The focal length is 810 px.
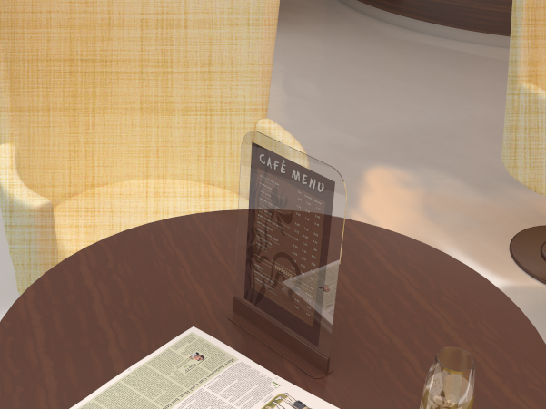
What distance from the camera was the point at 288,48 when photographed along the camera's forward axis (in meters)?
4.89

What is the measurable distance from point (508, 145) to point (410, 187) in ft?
2.36

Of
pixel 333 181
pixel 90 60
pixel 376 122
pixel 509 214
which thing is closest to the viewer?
pixel 333 181

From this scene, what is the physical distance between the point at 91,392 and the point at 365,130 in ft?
9.27

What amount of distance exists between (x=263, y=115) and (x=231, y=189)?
0.76ft

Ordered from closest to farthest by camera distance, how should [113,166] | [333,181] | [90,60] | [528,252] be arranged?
1. [333,181]
2. [90,60]
3. [113,166]
4. [528,252]

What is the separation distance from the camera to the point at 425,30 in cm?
537

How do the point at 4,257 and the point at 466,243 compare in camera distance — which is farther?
the point at 466,243

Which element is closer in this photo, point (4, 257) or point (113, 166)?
point (113, 166)

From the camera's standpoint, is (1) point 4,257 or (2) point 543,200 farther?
(2) point 543,200

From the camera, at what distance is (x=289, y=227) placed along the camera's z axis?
1.17m

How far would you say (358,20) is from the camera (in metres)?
5.57

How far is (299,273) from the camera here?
119 centimetres

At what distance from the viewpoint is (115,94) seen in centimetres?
211

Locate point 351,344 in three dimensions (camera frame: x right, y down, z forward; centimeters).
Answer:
(12, 22, 128)

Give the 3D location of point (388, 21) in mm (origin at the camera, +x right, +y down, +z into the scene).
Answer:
(803, -1277, 5548)

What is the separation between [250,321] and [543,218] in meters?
2.14

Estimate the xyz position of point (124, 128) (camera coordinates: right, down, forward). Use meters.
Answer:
(-0.40, -0.20, 2.16)

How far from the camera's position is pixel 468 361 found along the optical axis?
105 centimetres

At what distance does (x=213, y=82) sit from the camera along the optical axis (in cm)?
212

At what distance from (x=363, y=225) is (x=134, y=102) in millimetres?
819

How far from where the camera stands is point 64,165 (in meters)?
2.07

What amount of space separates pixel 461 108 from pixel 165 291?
10.1ft
